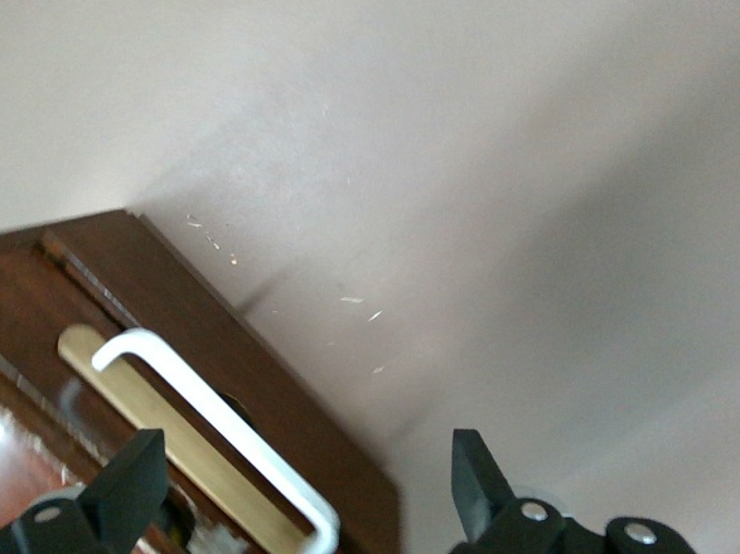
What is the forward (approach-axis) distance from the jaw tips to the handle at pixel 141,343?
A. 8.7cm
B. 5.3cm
A
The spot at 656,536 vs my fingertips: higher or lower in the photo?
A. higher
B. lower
B
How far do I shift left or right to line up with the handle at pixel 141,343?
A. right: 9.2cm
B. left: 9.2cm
B
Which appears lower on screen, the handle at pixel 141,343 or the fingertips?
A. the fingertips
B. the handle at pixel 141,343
A
